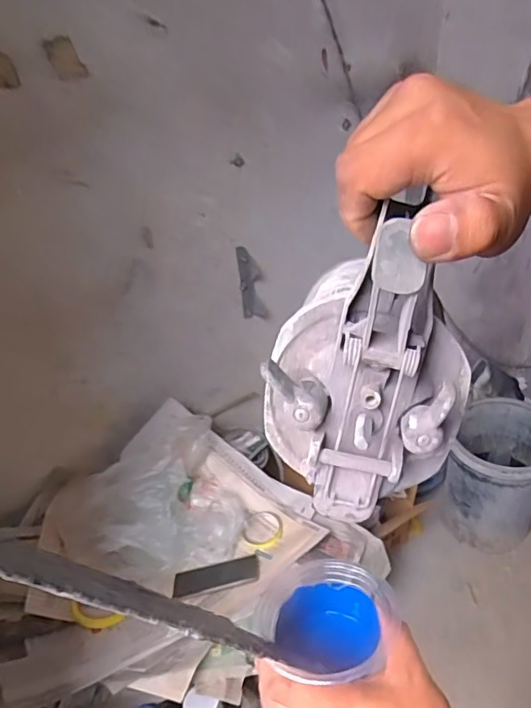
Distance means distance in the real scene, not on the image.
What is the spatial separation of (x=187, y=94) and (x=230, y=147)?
0.12m

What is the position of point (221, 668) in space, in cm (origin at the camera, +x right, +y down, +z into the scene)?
(-7.6, 56.4, 93.8)

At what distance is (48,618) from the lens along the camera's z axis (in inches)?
38.84

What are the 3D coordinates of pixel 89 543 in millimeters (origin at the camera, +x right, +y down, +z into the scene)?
(-319, 369, 1087)

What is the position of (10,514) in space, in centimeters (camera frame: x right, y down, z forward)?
(-49.0, 33.7, 119.6)

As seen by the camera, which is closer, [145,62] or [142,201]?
[145,62]

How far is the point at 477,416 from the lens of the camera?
5.162 ft

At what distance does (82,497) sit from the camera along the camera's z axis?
1151 mm

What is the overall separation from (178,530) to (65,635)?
0.855 feet

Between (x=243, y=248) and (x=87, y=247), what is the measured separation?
1.048 feet

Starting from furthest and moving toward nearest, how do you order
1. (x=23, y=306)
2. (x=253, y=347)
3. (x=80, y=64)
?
1. (x=253, y=347)
2. (x=23, y=306)
3. (x=80, y=64)

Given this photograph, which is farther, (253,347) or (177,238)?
(253,347)

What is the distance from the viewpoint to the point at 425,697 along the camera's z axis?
0.29 m

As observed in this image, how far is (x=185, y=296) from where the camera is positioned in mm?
1299

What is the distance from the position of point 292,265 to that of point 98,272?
42.9 centimetres

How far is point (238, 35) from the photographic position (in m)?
1.12

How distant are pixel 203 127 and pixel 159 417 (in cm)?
57.5

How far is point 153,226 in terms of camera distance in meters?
1.21

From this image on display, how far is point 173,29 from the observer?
3.518 feet

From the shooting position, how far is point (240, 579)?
1.07m

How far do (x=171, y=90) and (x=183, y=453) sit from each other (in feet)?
2.09

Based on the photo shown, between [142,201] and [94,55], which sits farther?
[142,201]

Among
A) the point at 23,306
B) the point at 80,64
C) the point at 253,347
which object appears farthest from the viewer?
the point at 253,347
